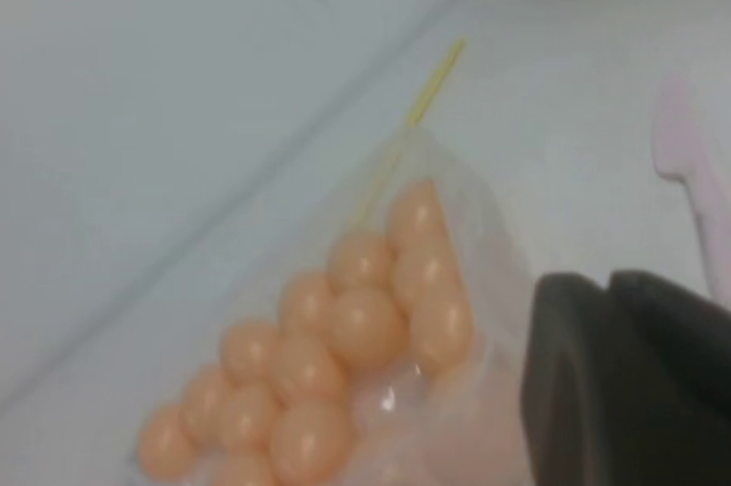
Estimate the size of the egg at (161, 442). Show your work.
True size ≈ 4.4 cm
Edges: (150, 415), (176, 478)
Apparent size = √((176 - 150)² + (478 - 415)²) = 68 px
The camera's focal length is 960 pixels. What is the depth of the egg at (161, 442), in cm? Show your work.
Distance = focal length × true size / apparent size = 960 × 4.4 / 68 = 62.1 cm
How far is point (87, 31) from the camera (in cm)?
75.5
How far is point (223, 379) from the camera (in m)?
0.603
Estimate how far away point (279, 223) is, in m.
0.769
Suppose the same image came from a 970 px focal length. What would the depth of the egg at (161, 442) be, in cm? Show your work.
Distance = focal length × true size / apparent size = 970 × 4.4 / 68 = 62.8 cm
